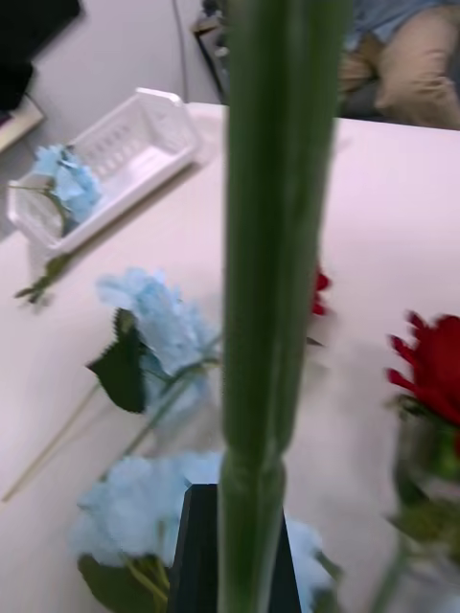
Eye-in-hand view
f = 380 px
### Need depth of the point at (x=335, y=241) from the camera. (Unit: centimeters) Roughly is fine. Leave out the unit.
41

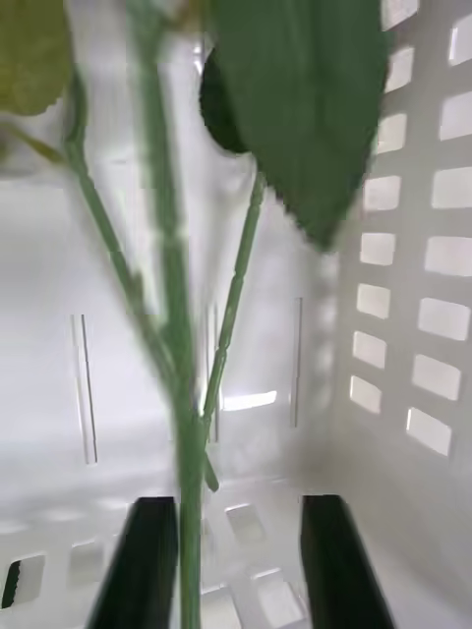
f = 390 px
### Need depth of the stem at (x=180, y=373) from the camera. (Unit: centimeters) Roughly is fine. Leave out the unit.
18

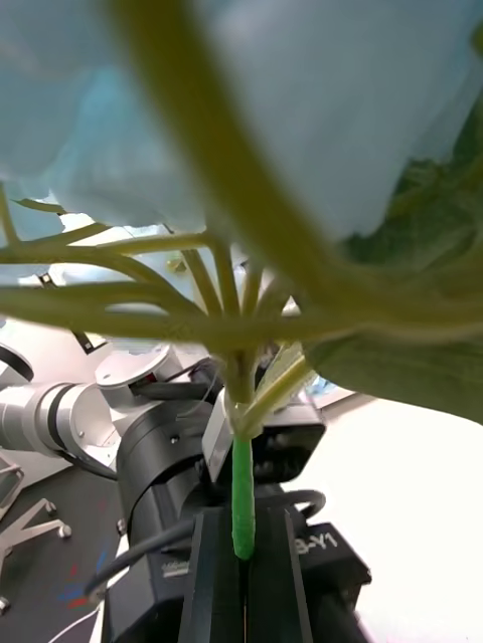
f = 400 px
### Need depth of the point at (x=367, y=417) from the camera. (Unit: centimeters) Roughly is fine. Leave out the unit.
59

